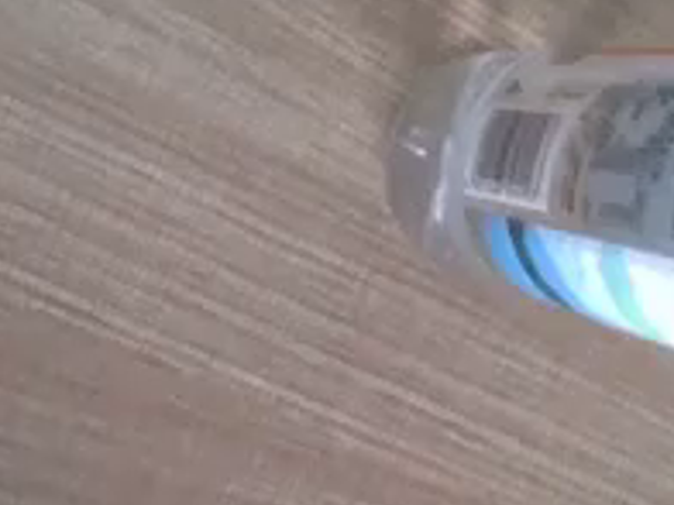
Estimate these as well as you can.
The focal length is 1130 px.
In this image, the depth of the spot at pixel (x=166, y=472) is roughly 0.29 meters.
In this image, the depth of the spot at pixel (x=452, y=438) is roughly 0.32 meters.
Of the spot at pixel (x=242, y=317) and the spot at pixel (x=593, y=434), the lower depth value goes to the spot at pixel (x=242, y=317).
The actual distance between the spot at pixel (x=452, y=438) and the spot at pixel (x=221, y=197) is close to 0.10 meters.
